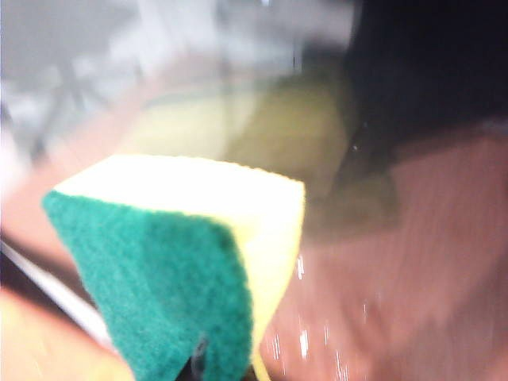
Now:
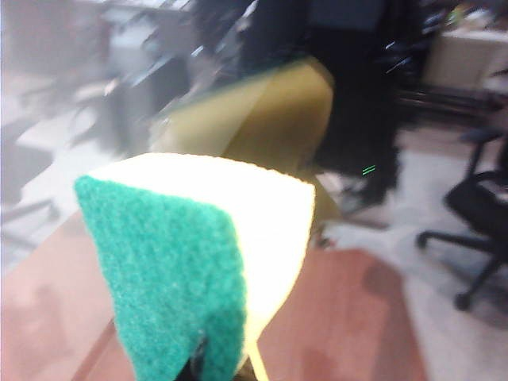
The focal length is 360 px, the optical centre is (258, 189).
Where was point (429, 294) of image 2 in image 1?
out of view
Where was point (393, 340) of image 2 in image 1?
out of view
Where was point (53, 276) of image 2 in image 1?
[148, 125]
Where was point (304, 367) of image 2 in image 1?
[466, 275]
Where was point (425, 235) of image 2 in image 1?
out of view
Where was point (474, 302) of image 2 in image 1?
out of view
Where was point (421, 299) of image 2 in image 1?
out of view
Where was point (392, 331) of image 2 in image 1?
out of view
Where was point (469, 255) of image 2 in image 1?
out of view
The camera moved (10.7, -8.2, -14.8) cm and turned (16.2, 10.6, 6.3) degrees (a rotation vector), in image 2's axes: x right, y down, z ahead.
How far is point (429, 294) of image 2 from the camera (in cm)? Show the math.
In image 1: out of view, so can't triangulate
Depth ~ 154.7 cm
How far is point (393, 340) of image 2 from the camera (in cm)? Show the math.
In image 1: out of view, so can't triangulate
Depth ~ 61.3 cm
